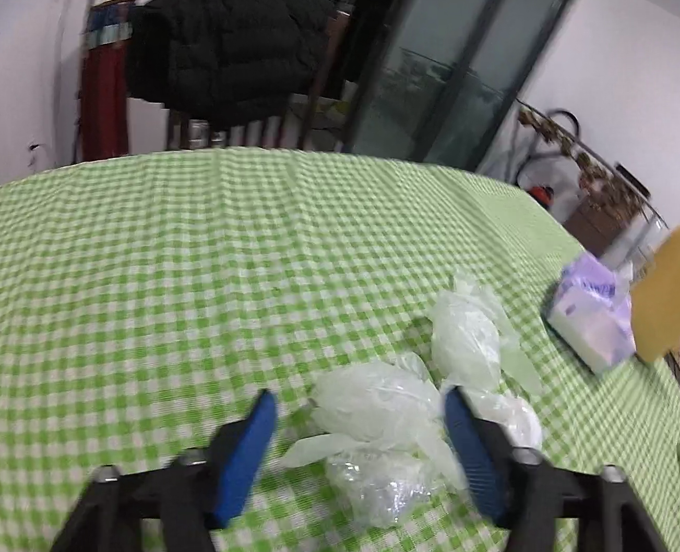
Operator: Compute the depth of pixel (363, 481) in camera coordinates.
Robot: It's roughly 0.114 meters from the lens.
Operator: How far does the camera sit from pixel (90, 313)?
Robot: Estimated at 0.153 meters.
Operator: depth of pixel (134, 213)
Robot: Somewhere near 0.223 meters.
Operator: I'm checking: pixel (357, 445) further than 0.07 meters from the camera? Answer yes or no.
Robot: Yes
